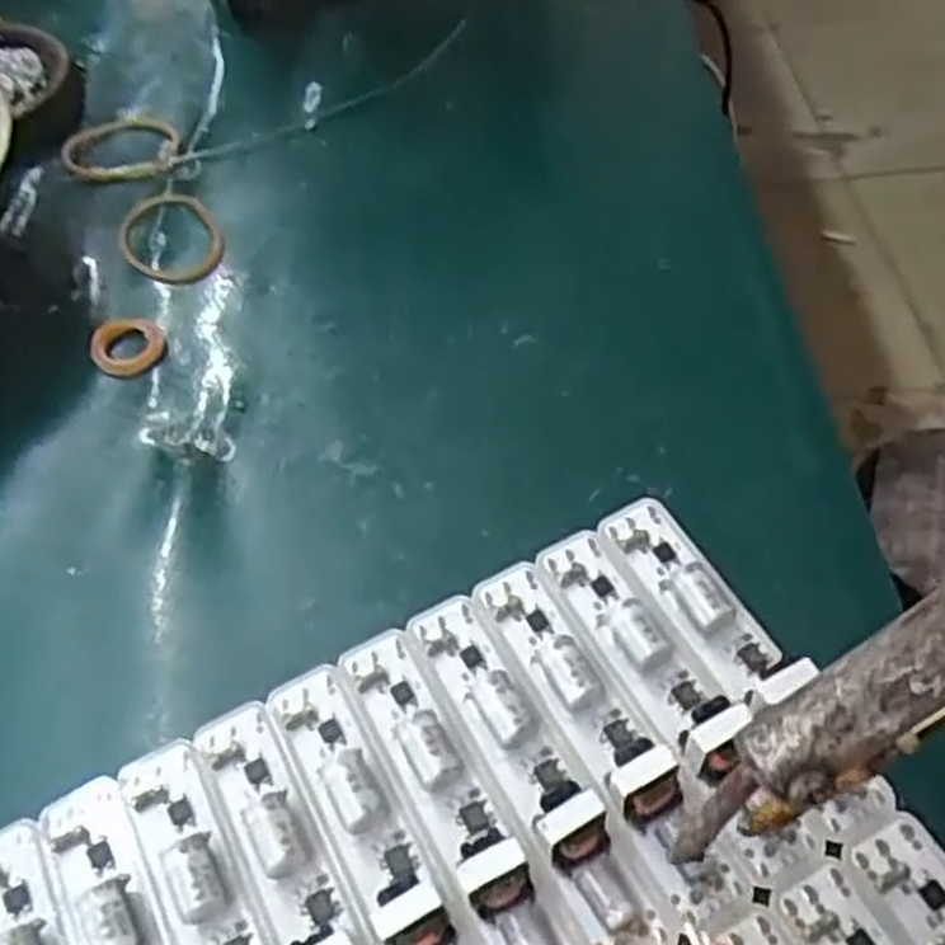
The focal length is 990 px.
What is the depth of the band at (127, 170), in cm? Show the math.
Edge pixels: (60, 157), (180, 142)
True span ~ 3.7 cm
Span in the image = sqrt((180 - 60)**2 + (157 - 142)**2) = 121 px
Distance from the camera = focal length * true span / span in the image = 990 * 3.7 / 121 = 30.3 cm
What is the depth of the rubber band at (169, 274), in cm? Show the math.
Edge pixels: (117, 239), (223, 239)
True span ~ 3.0 cm
Span in the image = 223 - 117 = 106 px
Distance from the camera = focal length * true span / span in the image = 990 * 3.0 / 106 = 28.0 cm
